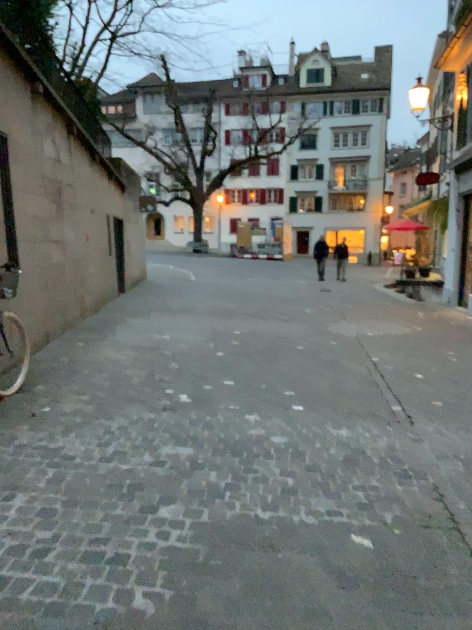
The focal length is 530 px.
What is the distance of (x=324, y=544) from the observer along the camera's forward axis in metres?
2.40

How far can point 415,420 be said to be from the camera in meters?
4.18

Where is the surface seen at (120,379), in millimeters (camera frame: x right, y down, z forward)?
(-1089, 673, 4996)

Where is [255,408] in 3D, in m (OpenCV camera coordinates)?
(0.17, 0.83, 4.33)

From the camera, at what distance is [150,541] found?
235 centimetres

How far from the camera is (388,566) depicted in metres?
2.25

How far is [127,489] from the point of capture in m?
2.82

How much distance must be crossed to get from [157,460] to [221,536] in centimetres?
91

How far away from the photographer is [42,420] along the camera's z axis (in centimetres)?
381

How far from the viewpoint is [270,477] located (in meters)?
3.07

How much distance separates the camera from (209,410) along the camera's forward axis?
4.21m

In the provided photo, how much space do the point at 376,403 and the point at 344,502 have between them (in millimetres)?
1898

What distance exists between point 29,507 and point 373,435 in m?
2.37

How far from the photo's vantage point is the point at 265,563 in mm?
2238

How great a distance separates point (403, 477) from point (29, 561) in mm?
2091

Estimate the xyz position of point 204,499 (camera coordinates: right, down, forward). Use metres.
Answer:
(-0.16, 1.00, 2.76)
